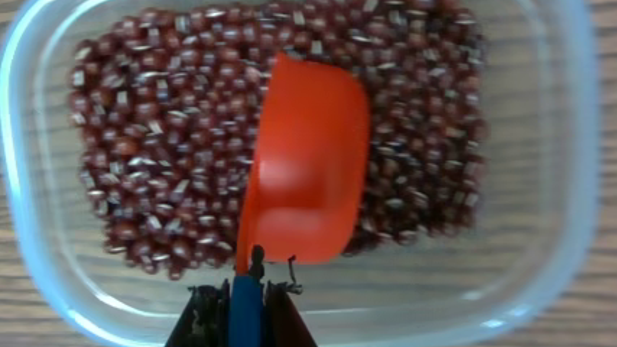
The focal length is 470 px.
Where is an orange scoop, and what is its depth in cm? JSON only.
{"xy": [312, 130], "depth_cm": 12.3}
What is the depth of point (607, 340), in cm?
19.9
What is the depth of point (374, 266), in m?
0.203
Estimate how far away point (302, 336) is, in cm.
7.1
